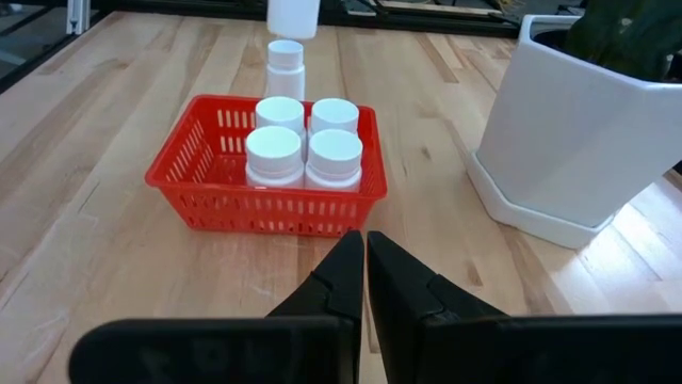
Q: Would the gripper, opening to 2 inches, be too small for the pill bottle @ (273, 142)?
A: no
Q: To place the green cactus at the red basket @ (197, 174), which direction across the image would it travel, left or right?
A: left
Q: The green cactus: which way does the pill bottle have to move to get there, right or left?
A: right
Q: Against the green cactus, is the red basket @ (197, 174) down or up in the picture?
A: down
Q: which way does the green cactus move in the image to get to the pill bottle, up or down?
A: down
